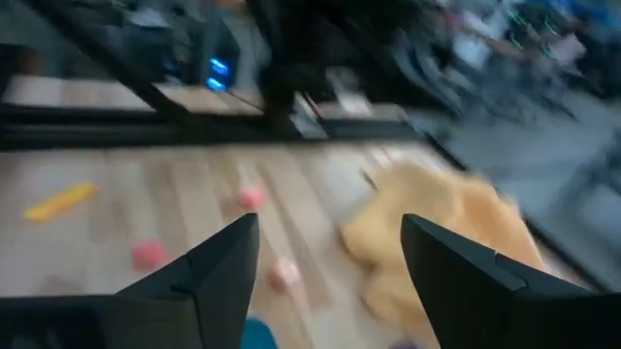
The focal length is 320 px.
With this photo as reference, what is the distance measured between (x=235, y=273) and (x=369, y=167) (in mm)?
500

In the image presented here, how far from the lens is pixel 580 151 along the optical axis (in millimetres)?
3434

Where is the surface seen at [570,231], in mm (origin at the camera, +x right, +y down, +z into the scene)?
(1910, 422, 2287)

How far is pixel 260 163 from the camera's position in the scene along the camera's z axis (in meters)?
0.48

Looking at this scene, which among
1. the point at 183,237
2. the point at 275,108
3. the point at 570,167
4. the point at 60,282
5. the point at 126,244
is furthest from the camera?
the point at 570,167

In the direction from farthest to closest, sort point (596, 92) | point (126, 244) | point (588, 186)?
point (596, 92)
point (588, 186)
point (126, 244)

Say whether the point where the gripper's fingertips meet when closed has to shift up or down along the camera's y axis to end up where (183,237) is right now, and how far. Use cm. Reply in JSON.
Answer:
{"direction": "down", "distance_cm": 5.1}

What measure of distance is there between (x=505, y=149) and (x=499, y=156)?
238 mm

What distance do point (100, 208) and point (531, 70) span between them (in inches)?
158.84

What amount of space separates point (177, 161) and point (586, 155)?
4253 mm

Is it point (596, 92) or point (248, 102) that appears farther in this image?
point (596, 92)

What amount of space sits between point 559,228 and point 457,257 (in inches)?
112.58

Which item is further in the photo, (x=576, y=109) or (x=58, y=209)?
(x=576, y=109)

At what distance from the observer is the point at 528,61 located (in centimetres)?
320.3

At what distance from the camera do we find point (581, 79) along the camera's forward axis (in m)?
3.39

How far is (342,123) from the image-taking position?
2.055 ft

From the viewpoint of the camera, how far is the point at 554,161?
10.618 ft

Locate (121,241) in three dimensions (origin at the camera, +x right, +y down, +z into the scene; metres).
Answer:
(-0.189, 0.069, 0.317)

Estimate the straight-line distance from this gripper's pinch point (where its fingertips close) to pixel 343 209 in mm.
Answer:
348

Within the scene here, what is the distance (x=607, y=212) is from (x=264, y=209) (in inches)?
131.35

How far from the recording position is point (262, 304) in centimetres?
30.9

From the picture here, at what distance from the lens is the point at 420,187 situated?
0.46m

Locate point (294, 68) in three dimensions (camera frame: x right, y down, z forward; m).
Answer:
(-0.020, -0.150, 0.451)

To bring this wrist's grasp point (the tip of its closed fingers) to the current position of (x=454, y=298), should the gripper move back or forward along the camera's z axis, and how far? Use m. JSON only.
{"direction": "back", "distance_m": 0.032}

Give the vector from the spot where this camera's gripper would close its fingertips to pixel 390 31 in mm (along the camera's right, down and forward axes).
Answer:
(69, -157, 197)

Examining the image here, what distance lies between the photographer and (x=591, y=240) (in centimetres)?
225.4

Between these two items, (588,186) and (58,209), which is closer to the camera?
(58,209)
